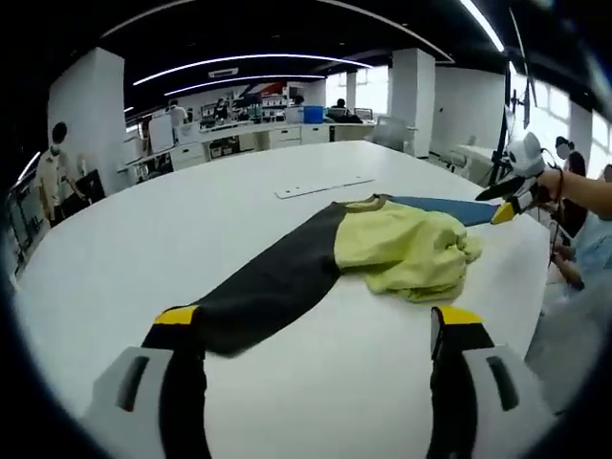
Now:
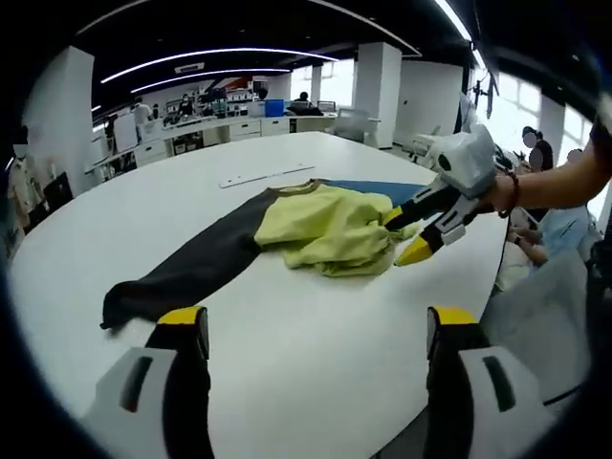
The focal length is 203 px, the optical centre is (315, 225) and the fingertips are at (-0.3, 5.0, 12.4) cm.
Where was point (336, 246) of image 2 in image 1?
[425, 272]
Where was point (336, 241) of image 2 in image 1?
[425, 267]
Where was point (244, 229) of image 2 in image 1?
[317, 248]
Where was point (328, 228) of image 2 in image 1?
[409, 251]
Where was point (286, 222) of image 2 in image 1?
[368, 244]
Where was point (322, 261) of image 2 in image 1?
[410, 287]
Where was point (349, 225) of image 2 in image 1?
[435, 250]
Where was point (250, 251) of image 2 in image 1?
[329, 273]
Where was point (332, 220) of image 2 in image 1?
[413, 243]
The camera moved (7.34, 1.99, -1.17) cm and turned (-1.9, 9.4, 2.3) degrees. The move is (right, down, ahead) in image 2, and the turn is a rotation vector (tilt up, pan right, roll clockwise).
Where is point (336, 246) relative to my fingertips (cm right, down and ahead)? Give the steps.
Match in image 1: (425, 272)
Lens distortion: too large to triangulate
Depth ≈ 25.6 cm
Right of the camera = (x − centre x) × depth / focal length = (336 − 315) × 25.6 / 203 = 2.6 cm
Down from the camera = (y − centre y) × depth / focal length = (246 − 225) × 25.6 / 203 = 2.6 cm
From the fingertips = (right, down, depth) − fingertips = (2.6, 2.6, 25.6) − (-0.3, 5.0, 12.4) = (2.9, -2.4, 13.2) cm
Would the fingertips close on that exact spot? no
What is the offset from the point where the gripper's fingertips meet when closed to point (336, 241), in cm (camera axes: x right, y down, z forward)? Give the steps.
Match in image 1: (425, 267)
Lens distortion: too large to triangulate
Depth ≈ 25.9 cm
Right of the camera = (x − centre x) × depth / focal length = (336 − 315) × 25.9 / 203 = 2.7 cm
Down from the camera = (y − centre y) × depth / focal length = (241 − 225) × 25.9 / 203 = 2.0 cm
From the fingertips = (right, down, depth) − fingertips = (2.7, 2.0, 25.9) − (-0.3, 5.0, 12.4) = (3.0, -3.0, 13.5) cm
Would the fingertips close on that exact spot? no
